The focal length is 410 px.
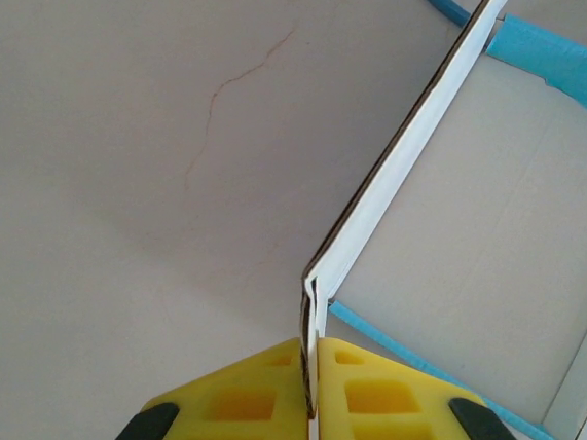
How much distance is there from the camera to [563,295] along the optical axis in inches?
8.89

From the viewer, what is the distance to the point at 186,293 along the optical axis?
23.7 centimetres

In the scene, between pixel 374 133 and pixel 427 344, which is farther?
pixel 374 133

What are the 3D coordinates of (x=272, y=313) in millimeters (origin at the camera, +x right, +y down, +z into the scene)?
(-12, 53, 232)

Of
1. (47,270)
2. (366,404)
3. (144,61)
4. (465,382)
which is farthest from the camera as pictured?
(144,61)

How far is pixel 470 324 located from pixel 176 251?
175 millimetres

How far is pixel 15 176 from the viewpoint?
0.256 metres

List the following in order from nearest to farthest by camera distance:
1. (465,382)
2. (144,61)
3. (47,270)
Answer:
(465,382), (47,270), (144,61)

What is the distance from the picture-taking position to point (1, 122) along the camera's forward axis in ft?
0.864

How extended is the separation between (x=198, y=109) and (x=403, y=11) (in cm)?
15.2

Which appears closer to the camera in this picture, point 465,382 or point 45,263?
point 465,382

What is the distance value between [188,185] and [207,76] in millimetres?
74

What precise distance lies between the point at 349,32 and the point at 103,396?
0.875 feet

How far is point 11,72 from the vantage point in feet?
0.886

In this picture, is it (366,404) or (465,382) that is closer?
(366,404)

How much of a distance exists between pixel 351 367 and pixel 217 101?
0.719 feet

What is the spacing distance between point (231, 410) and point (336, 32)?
0.252 metres

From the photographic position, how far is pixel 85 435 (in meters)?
0.225

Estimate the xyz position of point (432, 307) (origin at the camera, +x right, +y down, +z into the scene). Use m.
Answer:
(0.079, 0.050, 0.228)

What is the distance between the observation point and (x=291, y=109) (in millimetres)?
255

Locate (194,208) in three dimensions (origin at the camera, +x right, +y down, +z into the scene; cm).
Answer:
(-5.9, -0.7, 24.6)

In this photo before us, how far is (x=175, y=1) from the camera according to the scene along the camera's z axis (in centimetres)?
27.5

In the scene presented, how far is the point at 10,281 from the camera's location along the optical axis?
9.57 inches
